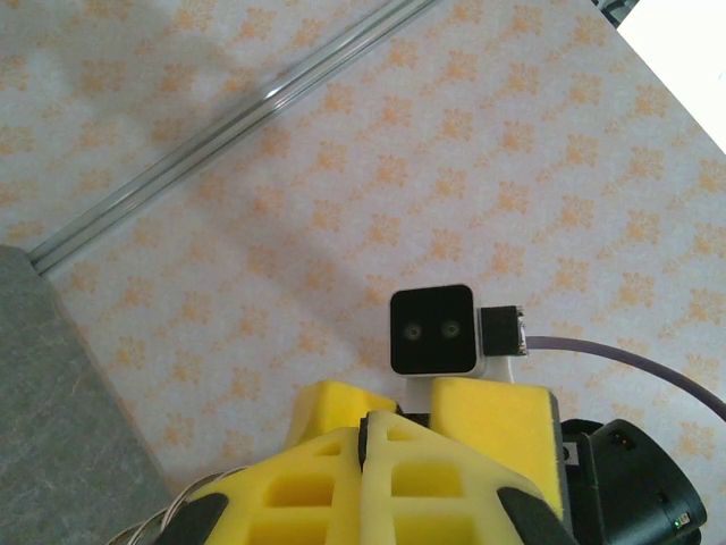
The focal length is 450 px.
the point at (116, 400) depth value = 63.9cm.
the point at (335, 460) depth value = 7.3cm.
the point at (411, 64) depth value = 69.8cm.
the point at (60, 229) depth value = 67.7cm.
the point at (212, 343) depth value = 68.3cm.
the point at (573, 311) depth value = 65.2cm.
